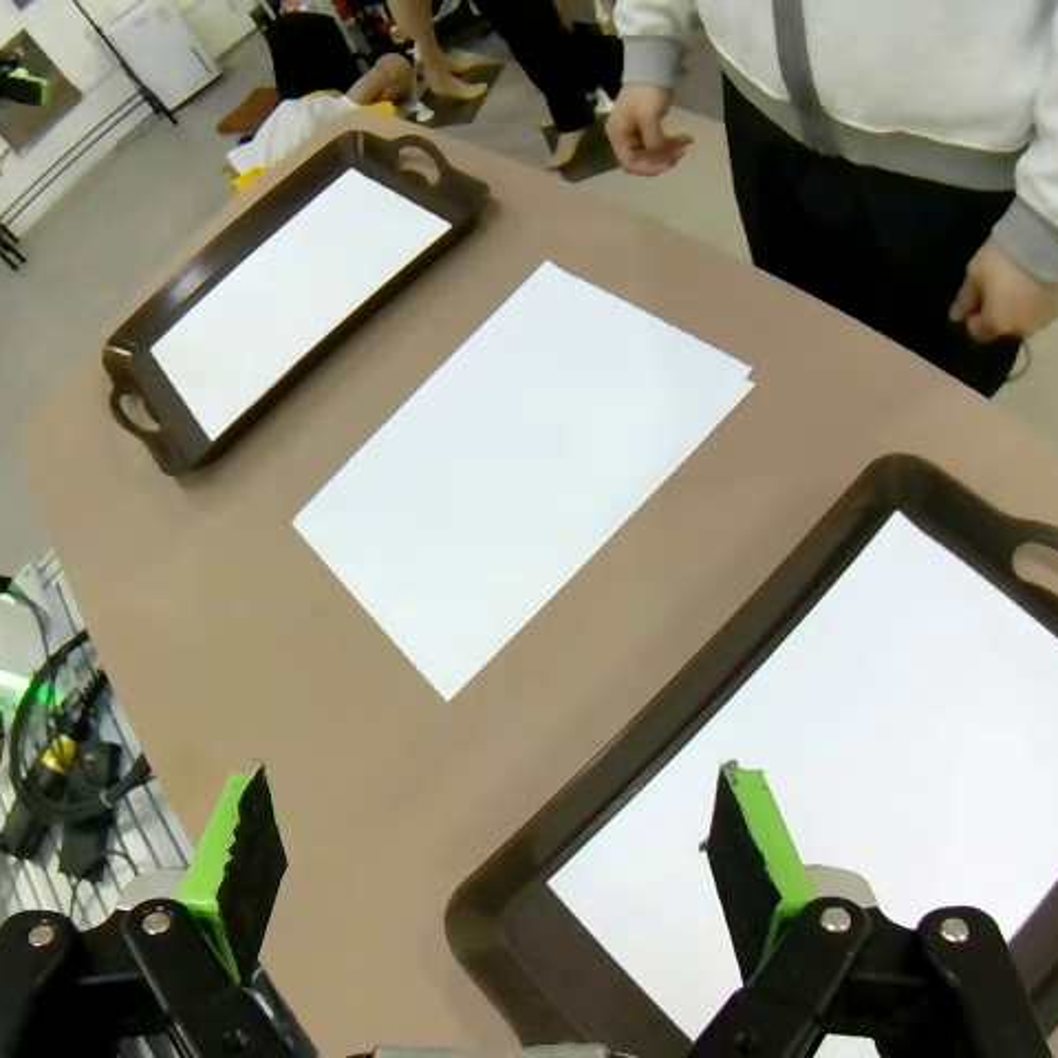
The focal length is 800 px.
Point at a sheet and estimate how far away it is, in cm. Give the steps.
Location: (567, 408)
Opposite edges: (369, 611), (656, 318)
Apparent size = √((656 − 369)² + (611 − 318)²) = 410 px
Actual size ≈ 30.2 cm
Distance from the camera = focal length × actual size / apparent size = 800 × 30.2 / 410 = 58.9 cm
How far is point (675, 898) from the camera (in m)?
0.390
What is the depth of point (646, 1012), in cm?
36.7
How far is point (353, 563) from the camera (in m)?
0.573
